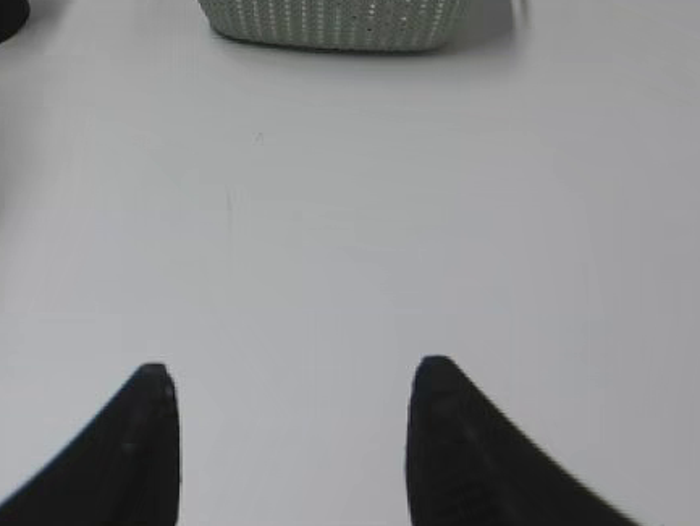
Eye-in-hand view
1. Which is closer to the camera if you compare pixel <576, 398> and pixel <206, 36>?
Should be pixel <576, 398>.
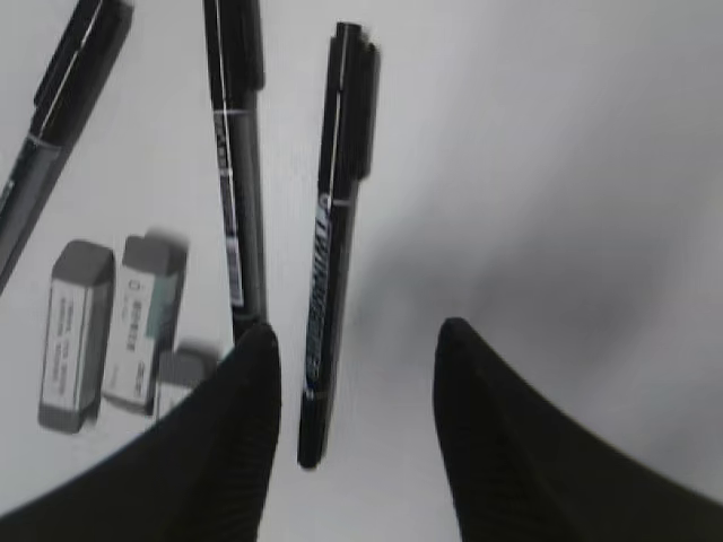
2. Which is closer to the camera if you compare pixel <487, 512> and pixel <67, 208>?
Should be pixel <487, 512>.
